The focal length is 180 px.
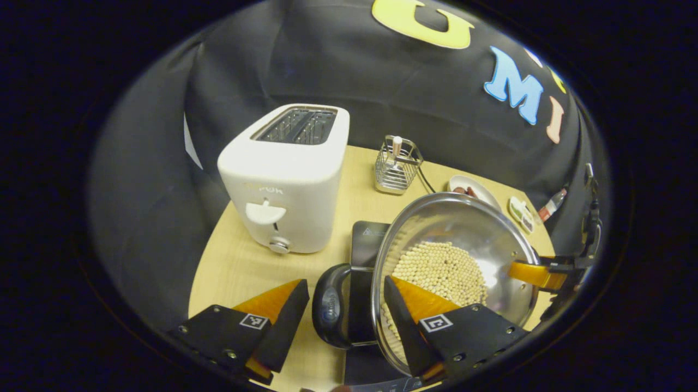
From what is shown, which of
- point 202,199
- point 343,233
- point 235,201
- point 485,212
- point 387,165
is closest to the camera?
point 235,201

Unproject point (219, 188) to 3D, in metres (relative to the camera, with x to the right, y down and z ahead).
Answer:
(-0.540, -0.057, 0.579)

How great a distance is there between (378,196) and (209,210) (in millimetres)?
603

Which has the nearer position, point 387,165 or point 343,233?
point 343,233

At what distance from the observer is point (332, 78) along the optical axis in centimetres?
36.1

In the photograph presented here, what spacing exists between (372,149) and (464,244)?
431 millimetres

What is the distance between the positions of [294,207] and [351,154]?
1.263 feet

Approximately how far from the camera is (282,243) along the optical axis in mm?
217

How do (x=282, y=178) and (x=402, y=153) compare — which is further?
(x=402, y=153)

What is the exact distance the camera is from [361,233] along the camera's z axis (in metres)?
0.251

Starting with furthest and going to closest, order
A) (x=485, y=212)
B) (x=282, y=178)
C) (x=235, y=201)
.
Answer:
1. (x=485, y=212)
2. (x=235, y=201)
3. (x=282, y=178)

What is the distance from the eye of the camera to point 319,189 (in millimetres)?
154

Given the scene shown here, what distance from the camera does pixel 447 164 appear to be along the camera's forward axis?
1.907 ft

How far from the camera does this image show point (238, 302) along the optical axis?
0.590 feet

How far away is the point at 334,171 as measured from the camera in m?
0.157

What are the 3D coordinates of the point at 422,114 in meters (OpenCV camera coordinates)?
(0.229, -0.305, 0.443)

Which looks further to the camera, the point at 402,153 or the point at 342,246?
the point at 402,153

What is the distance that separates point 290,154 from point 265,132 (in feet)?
0.266

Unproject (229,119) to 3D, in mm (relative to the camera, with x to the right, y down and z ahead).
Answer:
(-386, -298, 406)

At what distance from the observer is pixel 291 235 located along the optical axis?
20.6 centimetres

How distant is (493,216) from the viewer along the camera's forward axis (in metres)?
0.217

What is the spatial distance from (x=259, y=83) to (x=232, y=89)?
3.89 inches

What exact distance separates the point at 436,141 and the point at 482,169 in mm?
295
